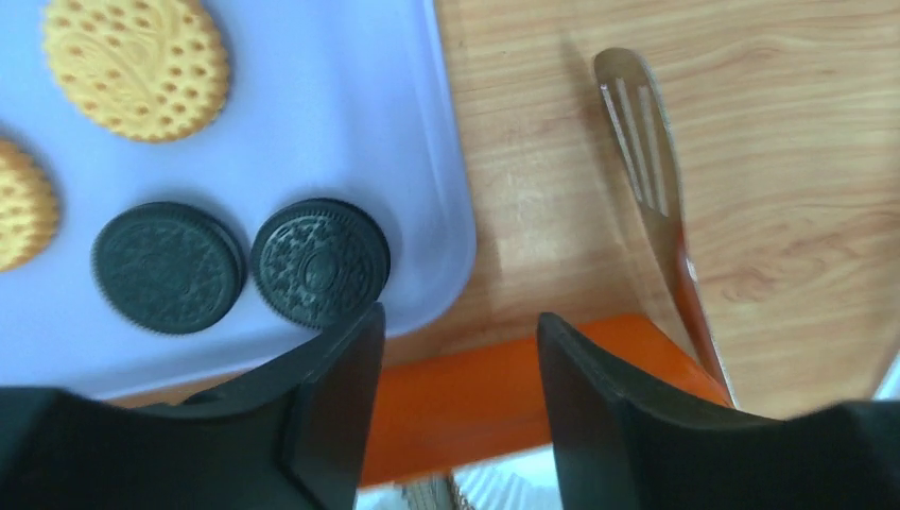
The golden cookie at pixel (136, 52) gets reached by a sideways scan starting at the image centre if the scan goes which way, right or left?
Answer: left
From the camera's view, does the golden cookie add to the count of things on the gripper's left side?
Answer: yes
